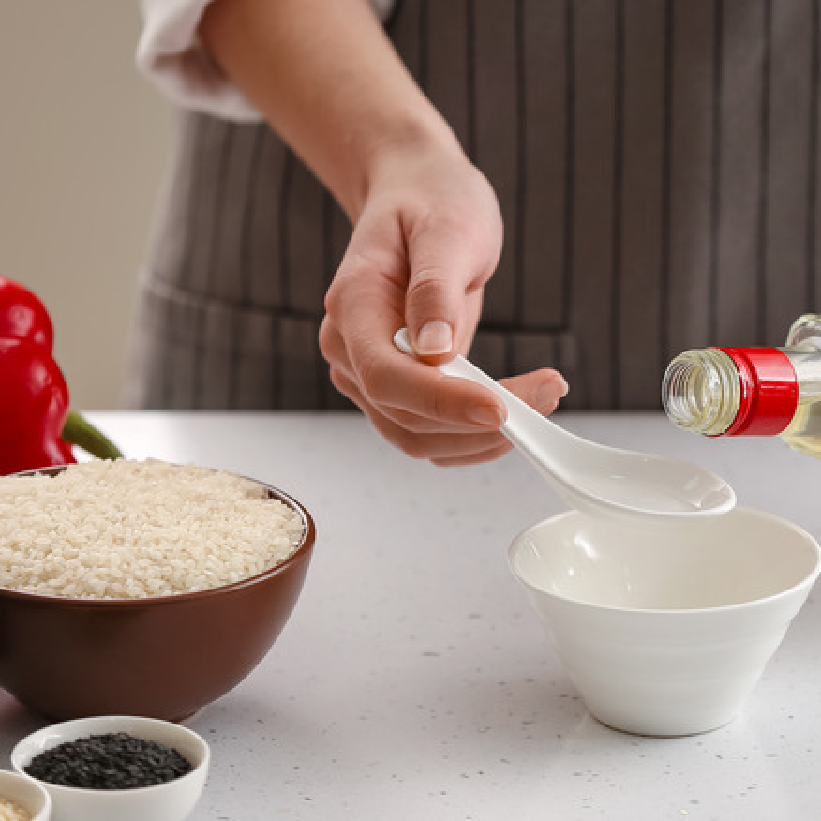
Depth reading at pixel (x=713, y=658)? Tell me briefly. Pixel (x=713, y=658) sits about 765 mm away.
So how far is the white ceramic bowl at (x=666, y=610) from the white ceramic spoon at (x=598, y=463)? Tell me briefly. About 57 mm apart.
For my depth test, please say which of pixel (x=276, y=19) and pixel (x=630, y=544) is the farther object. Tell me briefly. Pixel (x=276, y=19), I'd say.
